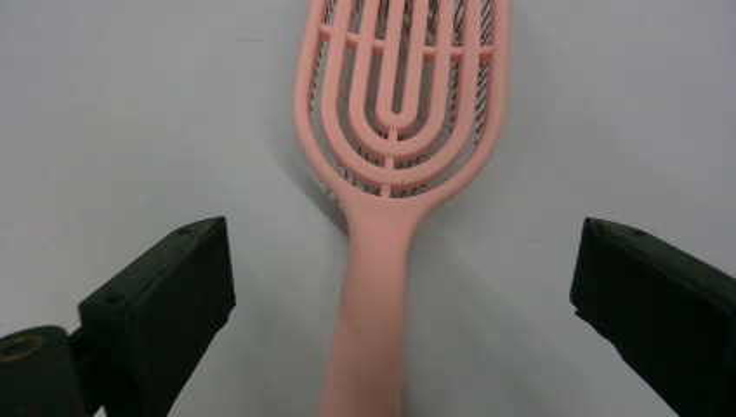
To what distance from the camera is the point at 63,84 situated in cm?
16.0

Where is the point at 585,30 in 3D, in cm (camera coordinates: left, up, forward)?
(-10.6, 8.7, 18.1)

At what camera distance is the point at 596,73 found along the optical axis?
0.577ft

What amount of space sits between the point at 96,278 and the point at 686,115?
264 mm

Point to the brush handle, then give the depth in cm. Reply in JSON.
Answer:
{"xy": [368, 322], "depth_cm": 12.0}

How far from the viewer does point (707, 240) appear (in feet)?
0.527

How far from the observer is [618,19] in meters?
0.184

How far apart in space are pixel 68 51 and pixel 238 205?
0.104 meters

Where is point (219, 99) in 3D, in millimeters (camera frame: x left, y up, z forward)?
(64, 47, 162)

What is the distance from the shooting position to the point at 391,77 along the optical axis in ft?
0.431

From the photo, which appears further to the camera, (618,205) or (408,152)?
(618,205)

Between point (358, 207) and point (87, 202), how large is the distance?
111 millimetres

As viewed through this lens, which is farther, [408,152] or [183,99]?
[183,99]

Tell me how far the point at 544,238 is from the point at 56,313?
0.634 feet

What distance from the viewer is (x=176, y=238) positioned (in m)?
0.080

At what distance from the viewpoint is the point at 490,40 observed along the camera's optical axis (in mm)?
134

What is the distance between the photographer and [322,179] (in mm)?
131

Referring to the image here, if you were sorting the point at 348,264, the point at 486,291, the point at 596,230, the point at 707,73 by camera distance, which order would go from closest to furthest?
the point at 596,230
the point at 348,264
the point at 486,291
the point at 707,73
